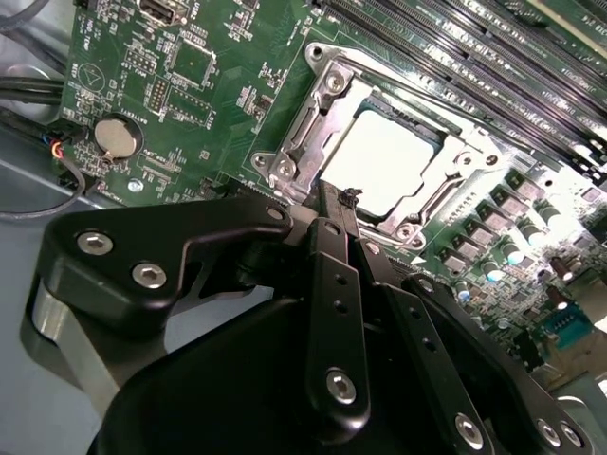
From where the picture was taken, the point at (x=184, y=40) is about 0.157m away.
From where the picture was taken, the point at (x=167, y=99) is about 0.172m away.
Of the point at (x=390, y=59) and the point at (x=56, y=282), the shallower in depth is the point at (x=56, y=282).
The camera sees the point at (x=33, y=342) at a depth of 0.077m.
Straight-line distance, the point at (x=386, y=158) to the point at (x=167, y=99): 0.104m.
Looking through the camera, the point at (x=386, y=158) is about 0.170m away.
